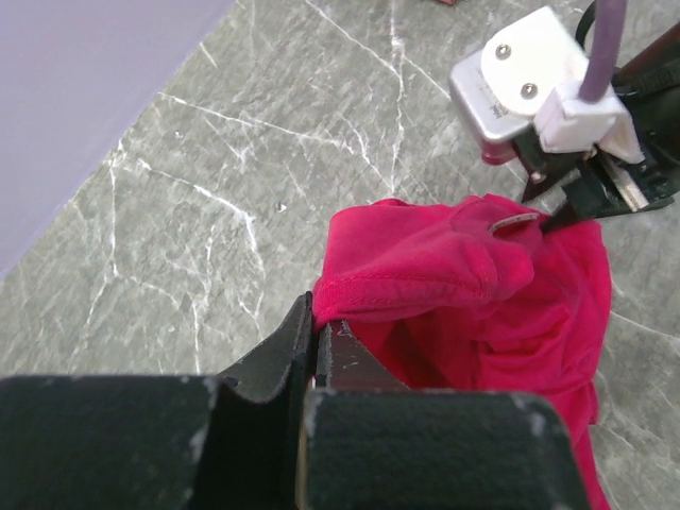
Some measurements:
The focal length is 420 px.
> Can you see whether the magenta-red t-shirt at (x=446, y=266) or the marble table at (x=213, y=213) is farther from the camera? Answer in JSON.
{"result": "marble table"}
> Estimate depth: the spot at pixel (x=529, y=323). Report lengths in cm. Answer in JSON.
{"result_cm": 26.1}
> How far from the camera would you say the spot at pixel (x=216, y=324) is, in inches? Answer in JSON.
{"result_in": 17.1}
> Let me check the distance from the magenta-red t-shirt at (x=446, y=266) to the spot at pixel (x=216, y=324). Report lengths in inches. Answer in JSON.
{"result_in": 13.4}
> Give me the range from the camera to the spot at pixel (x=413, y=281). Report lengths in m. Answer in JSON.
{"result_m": 0.135}
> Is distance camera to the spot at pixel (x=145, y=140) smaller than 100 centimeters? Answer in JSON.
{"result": true}
